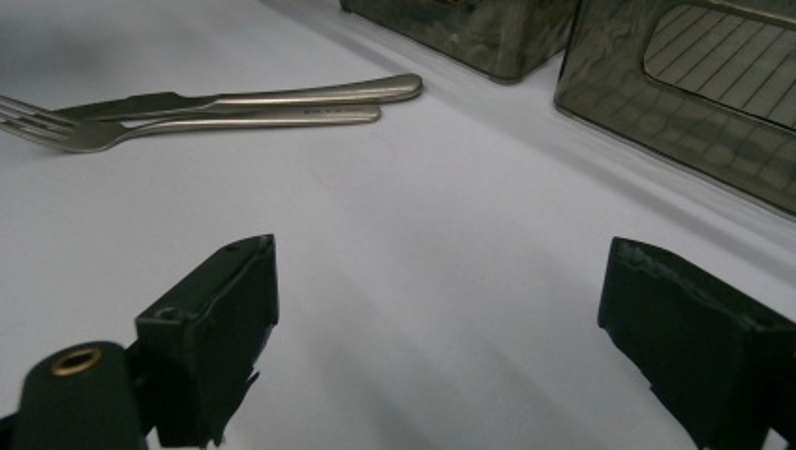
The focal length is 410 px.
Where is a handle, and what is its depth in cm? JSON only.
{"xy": [344, 115], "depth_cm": 20.3}
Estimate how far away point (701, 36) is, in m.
0.230
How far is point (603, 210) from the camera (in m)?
0.158
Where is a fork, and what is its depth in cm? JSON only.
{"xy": [40, 126], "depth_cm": 21.1}
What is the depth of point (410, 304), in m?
0.139
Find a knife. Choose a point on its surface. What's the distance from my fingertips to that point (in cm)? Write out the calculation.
Where the fingertips would meet: at (429, 248), depth ≈ 11.2 cm
Knife: at (398, 89), depth ≈ 21.1 cm
Forward = object depth - fingertip depth = 21.1 - 11.2 = 9.9 cm
Right of the fingertips ≈ -0.8 cm
Down from the fingertips ≈ -7.7 cm
Total distance = sqrt(forward^2 + right^2 + down^2) = sqrt(9.9^2 + (-0.8)^2 + (-7.7)^2) = 12.6 cm
